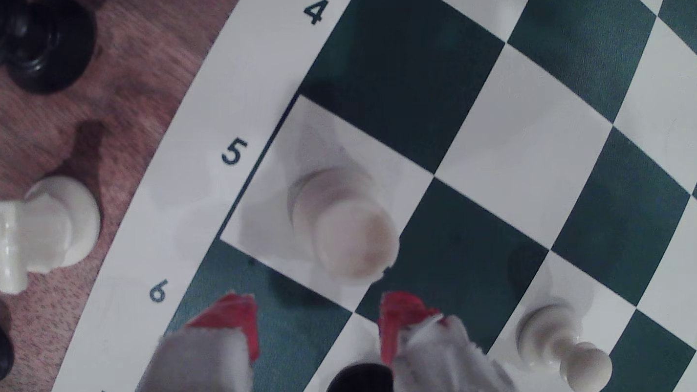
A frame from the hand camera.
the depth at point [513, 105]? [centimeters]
14.0 cm
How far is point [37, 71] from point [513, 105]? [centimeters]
11.1 cm
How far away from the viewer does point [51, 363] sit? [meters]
0.135 m
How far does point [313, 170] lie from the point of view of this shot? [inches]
5.4 in
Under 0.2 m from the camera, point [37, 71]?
yes
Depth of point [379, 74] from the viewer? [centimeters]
13.5 cm
